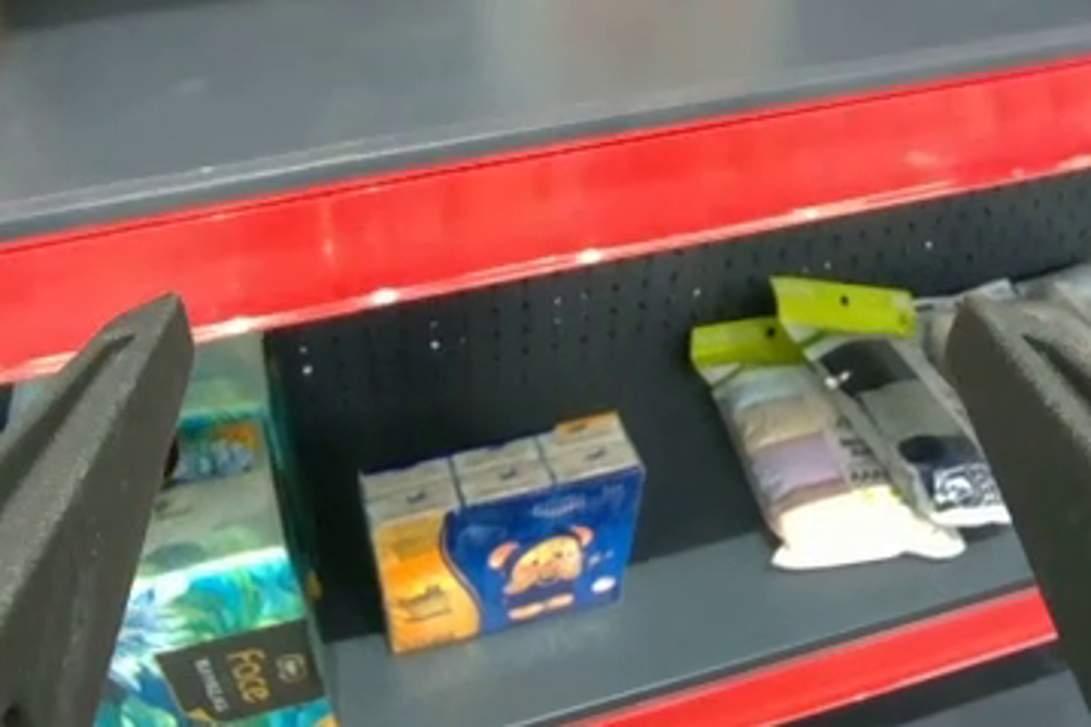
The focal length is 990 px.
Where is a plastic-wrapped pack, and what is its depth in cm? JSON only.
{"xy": [844, 519], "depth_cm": 68.1}
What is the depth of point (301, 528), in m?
0.593
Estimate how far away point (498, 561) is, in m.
0.590
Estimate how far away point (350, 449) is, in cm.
79.0
